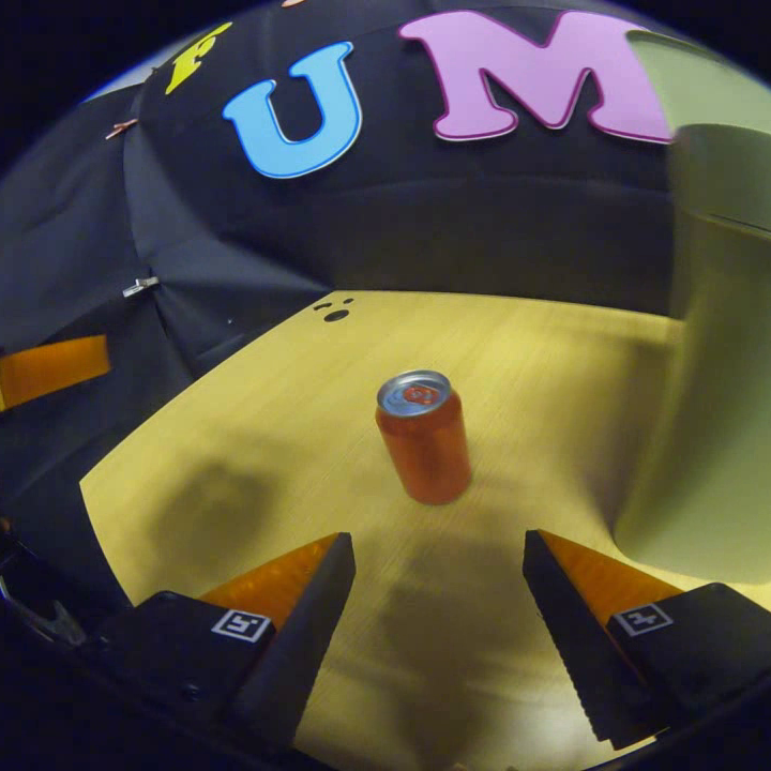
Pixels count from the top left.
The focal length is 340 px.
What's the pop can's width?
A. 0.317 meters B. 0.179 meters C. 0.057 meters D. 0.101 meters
C
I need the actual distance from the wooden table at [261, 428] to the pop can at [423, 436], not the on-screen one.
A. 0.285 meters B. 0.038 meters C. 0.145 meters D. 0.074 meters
A
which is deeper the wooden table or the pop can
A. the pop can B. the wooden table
B
